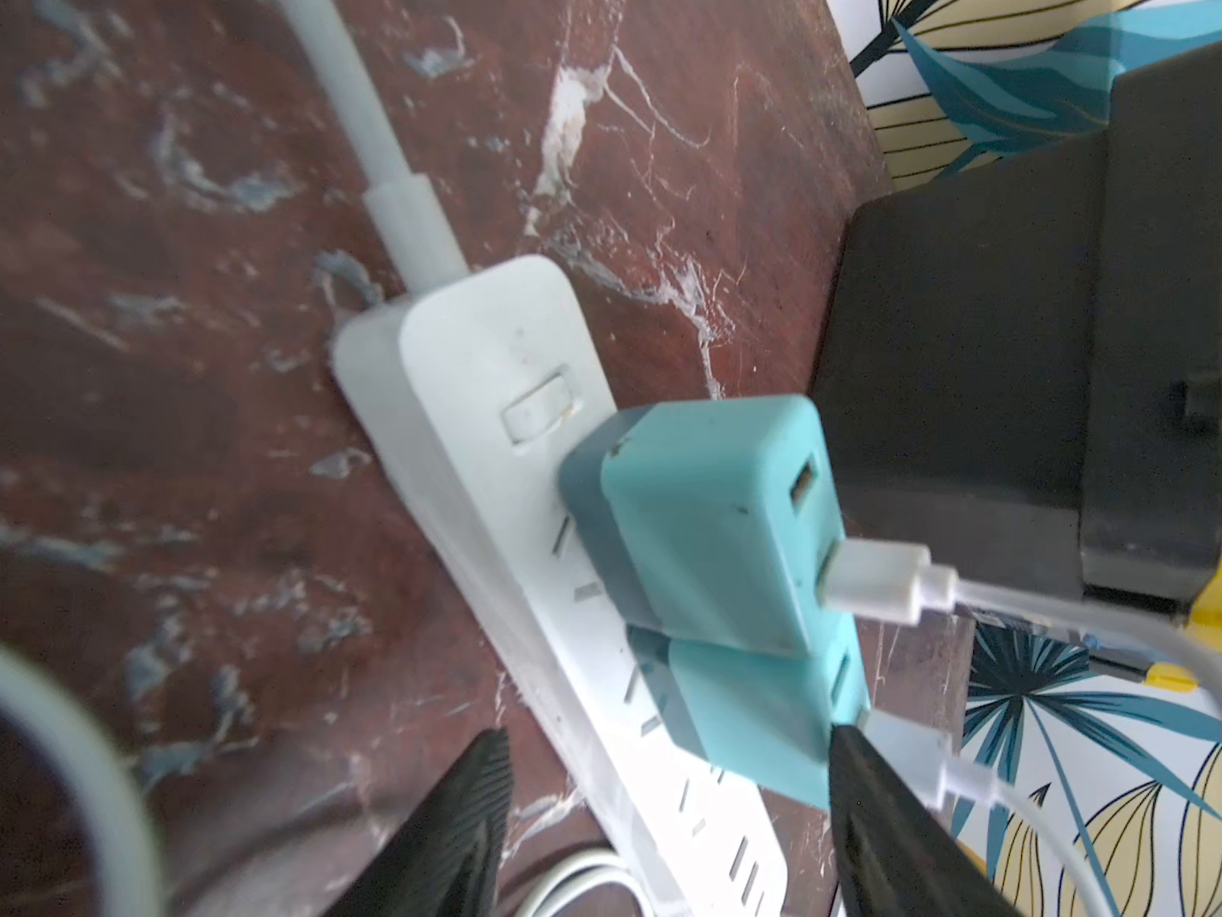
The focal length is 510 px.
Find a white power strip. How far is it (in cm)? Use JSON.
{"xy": [471, 380], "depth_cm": 8.9}
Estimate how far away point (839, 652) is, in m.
0.099
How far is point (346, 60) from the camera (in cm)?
9.3
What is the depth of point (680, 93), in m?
0.165
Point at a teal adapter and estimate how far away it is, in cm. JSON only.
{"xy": [695, 488], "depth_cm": 8.2}
